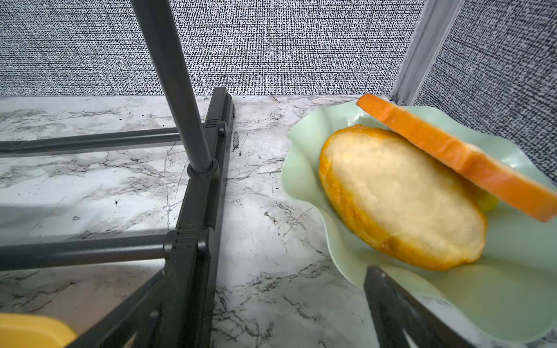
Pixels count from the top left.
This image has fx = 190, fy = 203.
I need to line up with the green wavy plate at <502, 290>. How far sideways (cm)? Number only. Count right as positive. 13.6
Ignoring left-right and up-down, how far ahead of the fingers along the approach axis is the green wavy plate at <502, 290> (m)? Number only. 0.011
